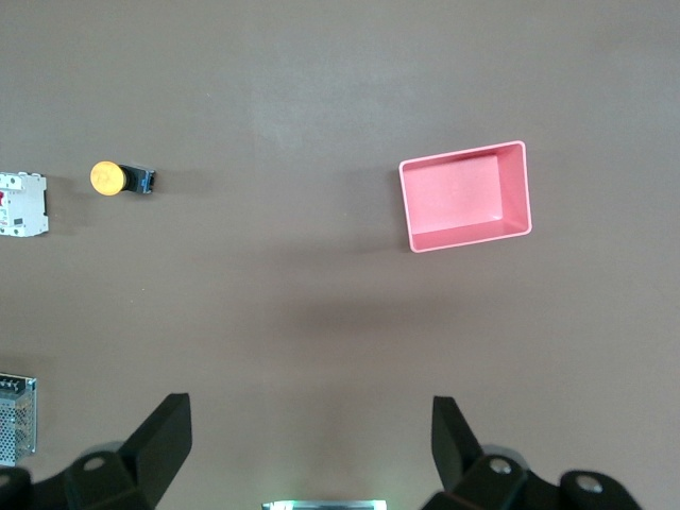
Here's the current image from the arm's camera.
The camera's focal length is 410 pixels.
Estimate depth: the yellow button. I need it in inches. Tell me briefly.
From where the picture was taken, the yellow button is about 18.5 inches away.
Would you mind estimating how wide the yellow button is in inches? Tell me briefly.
Edge to edge, the yellow button spans 1.6 inches.
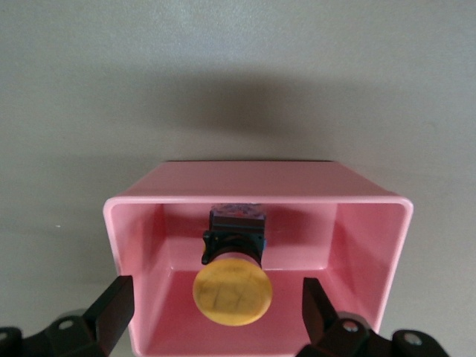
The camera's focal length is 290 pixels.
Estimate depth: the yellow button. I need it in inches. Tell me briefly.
From where the picture was taken, the yellow button is about 5.2 inches away.
